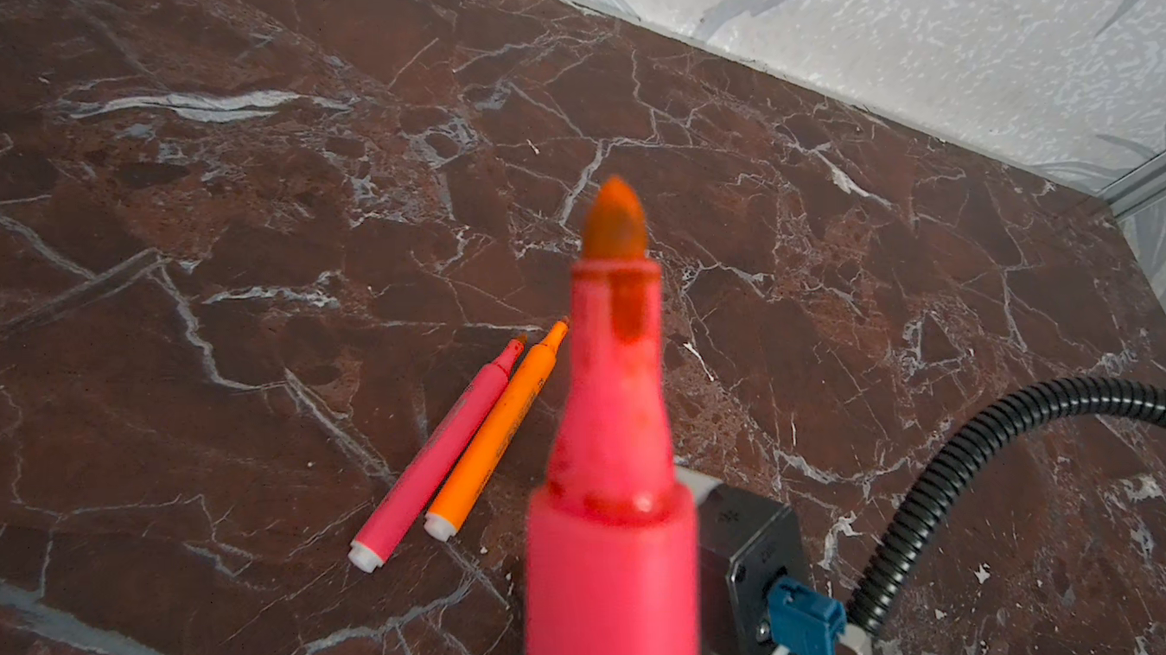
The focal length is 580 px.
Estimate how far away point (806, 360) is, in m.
0.395
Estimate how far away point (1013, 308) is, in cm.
52.0
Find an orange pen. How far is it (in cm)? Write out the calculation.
Location: (453, 505)
Edges: (434, 536), (563, 321)
Size in pixels = √((563 − 434)² + (536 − 321)²) = 251 px
Real size ≈ 11.8 cm
Depth = focal length × real size ÷ size in pixels = 580 × 11.8 ÷ 251 = 27.3 cm
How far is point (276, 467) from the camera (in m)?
0.248
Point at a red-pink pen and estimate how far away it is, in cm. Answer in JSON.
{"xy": [395, 516], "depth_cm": 24.4}
